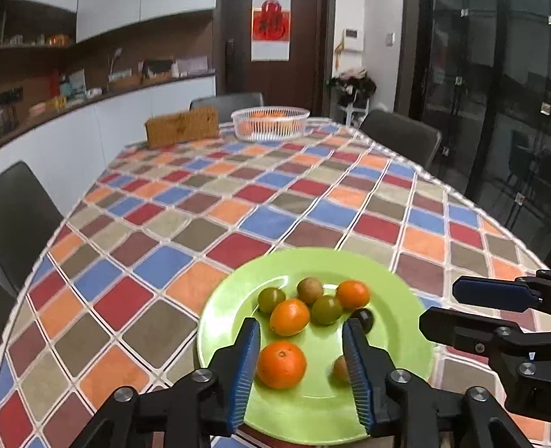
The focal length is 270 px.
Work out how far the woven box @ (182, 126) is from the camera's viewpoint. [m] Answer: Looks like 0.846 m.
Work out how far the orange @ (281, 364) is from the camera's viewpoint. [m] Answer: Looks like 0.181 m.
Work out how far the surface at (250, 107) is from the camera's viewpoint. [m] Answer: Looks like 1.225 m.
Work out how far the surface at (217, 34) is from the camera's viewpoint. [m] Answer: Looks like 1.731 m.
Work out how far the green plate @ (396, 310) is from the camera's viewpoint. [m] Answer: Looks like 0.243 m.
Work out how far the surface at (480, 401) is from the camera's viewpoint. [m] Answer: Looks like 0.050 m.
